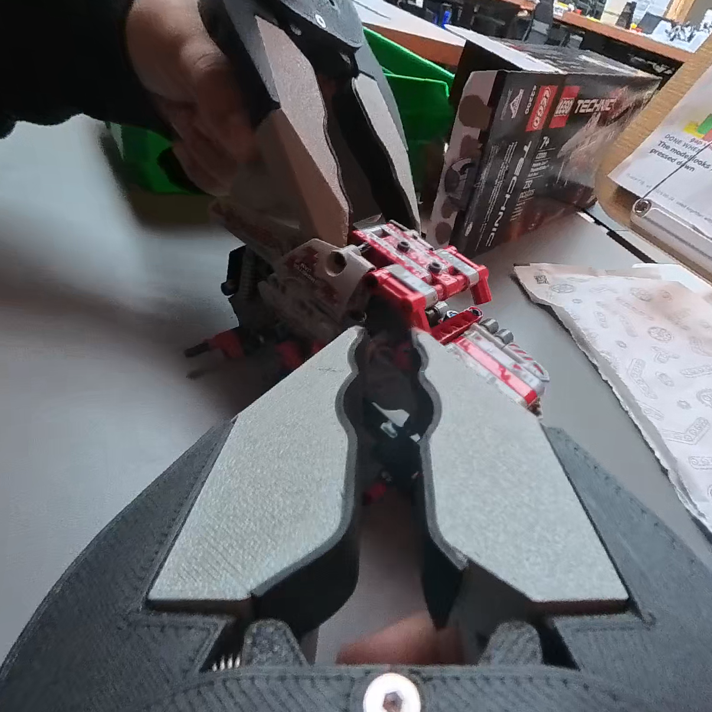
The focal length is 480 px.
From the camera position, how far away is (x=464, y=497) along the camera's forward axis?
0.08m

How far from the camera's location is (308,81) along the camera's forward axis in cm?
19.8

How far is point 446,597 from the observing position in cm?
7.4

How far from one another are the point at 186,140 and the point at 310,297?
12.3 cm

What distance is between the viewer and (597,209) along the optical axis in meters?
0.58

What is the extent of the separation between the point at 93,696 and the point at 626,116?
603 mm

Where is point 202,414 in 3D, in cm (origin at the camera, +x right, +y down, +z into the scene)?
(-7.1, 2.8, 22.9)

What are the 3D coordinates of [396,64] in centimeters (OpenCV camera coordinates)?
(4.6, -31.1, 52.4)

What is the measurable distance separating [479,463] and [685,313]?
0.37 m

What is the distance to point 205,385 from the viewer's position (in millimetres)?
243

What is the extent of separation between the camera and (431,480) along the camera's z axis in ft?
0.26

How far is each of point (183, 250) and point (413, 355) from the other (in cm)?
25.2

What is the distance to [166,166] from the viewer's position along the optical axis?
0.923ft

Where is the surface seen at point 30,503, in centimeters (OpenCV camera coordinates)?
(-11.9, 5.5, 18.3)

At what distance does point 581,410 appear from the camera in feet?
0.92

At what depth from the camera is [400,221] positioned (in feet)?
0.74
